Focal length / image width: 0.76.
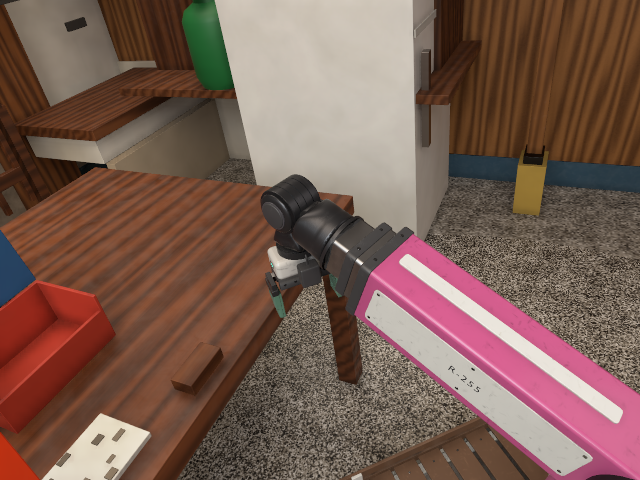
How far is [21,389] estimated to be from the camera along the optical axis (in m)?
0.899

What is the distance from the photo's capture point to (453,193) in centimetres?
282.8

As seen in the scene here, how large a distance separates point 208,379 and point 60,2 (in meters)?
3.094

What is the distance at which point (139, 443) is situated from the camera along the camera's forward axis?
2.764ft

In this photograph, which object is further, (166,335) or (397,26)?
(397,26)

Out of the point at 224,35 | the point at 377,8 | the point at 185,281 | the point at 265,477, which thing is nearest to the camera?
the point at 185,281

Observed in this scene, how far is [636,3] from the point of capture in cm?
215.4

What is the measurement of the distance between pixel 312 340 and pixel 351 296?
1.419 m

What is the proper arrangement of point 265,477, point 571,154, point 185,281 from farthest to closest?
point 571,154 > point 265,477 > point 185,281

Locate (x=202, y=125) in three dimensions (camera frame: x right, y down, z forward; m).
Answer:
(-0.784, -0.764, 3.282)

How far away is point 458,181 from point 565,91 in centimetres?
73.2

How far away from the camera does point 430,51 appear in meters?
1.911

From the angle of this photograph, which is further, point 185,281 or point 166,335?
point 185,281

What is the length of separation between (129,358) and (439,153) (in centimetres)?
194.6

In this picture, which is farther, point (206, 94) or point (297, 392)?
point (206, 94)

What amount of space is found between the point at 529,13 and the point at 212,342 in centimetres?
220.6

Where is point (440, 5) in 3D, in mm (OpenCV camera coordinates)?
(491, -956, 2007)

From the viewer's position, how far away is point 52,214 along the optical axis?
159.9 centimetres

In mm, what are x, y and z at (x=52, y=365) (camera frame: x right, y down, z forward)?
(-517, 243, 951)

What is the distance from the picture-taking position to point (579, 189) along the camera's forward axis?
8.845ft

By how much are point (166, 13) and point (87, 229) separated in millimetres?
1567

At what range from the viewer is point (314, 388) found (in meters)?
1.837

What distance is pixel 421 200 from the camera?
7.579ft
